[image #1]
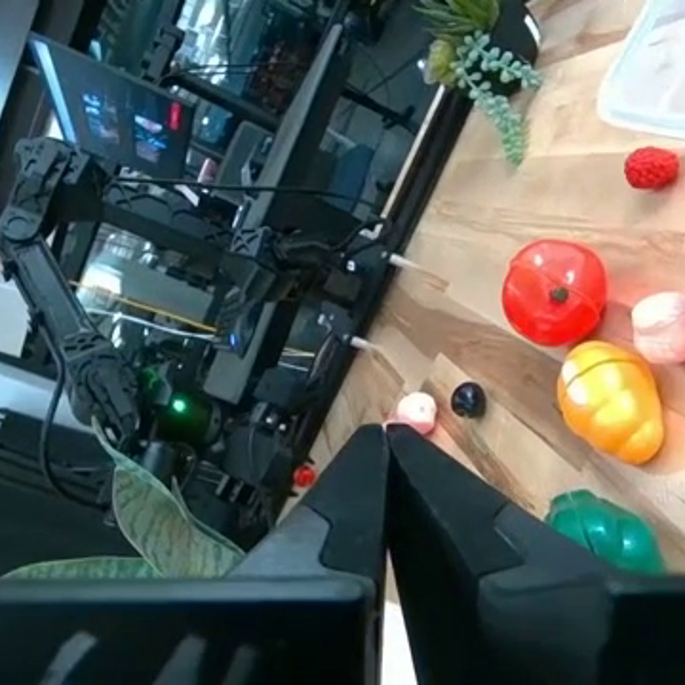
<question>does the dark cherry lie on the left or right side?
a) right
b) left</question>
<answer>a)</answer>
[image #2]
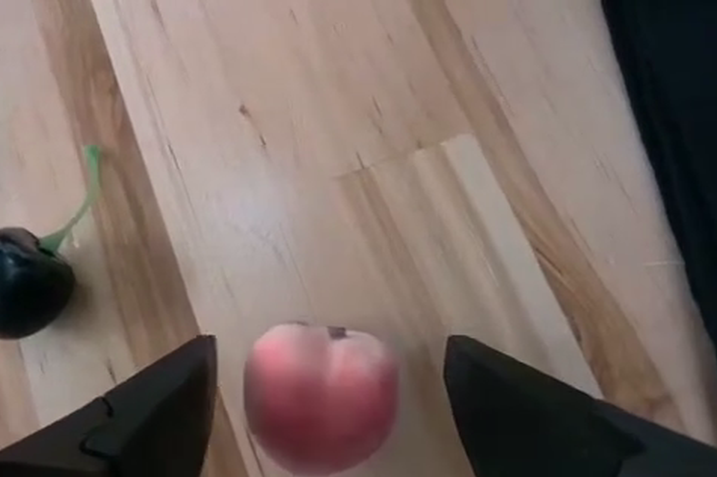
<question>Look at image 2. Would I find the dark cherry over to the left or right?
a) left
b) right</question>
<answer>a)</answer>
